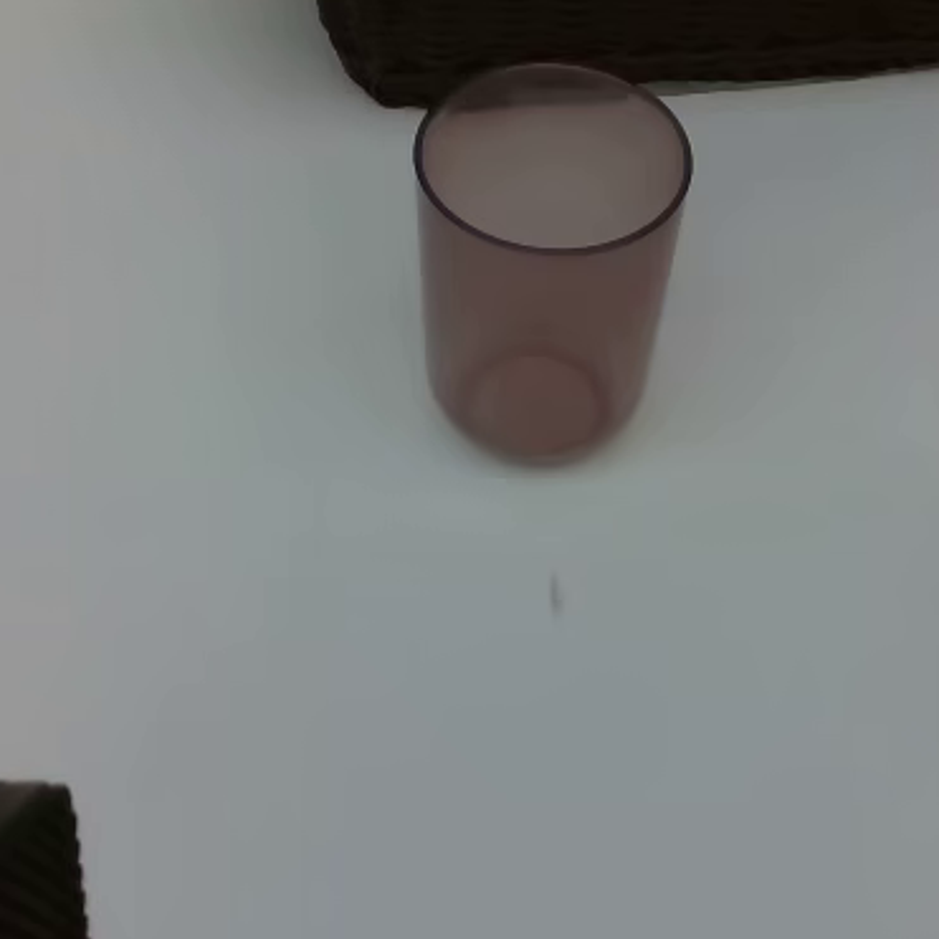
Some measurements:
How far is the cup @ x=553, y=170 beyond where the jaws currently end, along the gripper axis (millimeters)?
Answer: About 294mm
